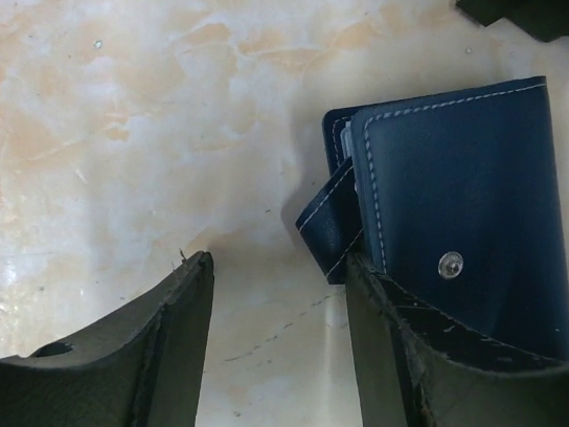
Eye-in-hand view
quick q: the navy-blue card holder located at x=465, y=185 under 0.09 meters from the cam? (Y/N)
N
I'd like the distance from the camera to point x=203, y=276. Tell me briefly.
Its depth is about 0.124 meters.
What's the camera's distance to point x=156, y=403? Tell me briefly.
0.079 meters.
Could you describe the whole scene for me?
A cream-coloured surface with tan marbling fills most of the view, and a navy wallet-like item with pale stitching and a metal snap sits on the right. Two dark gripper fingers come in from the bottom, the right one close to the wallet's strap. Part of another dark object shows in the top right corner.
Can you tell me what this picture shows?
A dark blue stitched wallet or card holder lies on a pale, marbled surface, with two black gripper fingers reaching in from the bottom edge.
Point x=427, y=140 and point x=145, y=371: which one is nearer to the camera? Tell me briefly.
The closer one is point x=145, y=371.
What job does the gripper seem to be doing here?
It seems to be handling the dark blue wallet or card holder, perhaps reaching for its strap.
